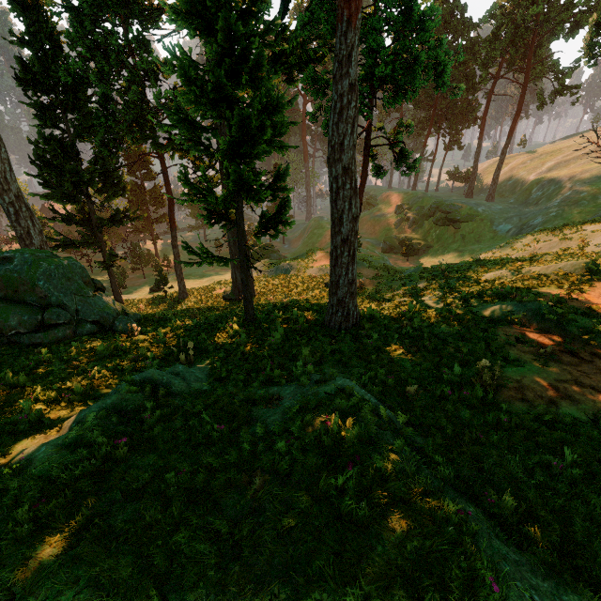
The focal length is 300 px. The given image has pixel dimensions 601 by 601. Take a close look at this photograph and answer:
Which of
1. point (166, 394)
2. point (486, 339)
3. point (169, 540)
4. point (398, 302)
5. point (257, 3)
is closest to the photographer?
point (169, 540)

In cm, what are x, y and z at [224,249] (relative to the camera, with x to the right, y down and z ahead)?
(-1627, -1102, 6469)

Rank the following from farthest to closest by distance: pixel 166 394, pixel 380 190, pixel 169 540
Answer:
pixel 380 190, pixel 166 394, pixel 169 540

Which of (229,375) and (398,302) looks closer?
(229,375)

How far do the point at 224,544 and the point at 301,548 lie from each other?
85 cm

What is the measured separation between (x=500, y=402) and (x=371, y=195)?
62910 mm

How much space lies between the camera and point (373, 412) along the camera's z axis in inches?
201

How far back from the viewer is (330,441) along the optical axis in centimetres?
407

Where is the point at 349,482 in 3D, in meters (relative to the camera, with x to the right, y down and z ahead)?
(0.57, 2.10, 3.47)

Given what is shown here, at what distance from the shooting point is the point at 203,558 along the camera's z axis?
9.89 ft

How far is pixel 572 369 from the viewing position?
7438 mm

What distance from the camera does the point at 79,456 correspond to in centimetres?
443

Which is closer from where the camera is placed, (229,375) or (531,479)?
(531,479)

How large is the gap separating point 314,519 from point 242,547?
30.5 inches

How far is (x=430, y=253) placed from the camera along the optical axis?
4444cm

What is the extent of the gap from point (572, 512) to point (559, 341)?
624 centimetres

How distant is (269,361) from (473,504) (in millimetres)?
5643

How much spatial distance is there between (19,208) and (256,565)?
2664cm

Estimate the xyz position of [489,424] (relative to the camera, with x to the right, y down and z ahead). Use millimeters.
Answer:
(3603, 2370, 5723)

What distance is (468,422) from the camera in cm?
553

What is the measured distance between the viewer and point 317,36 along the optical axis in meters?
19.5

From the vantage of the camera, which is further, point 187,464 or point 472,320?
point 472,320

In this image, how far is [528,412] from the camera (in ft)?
19.6
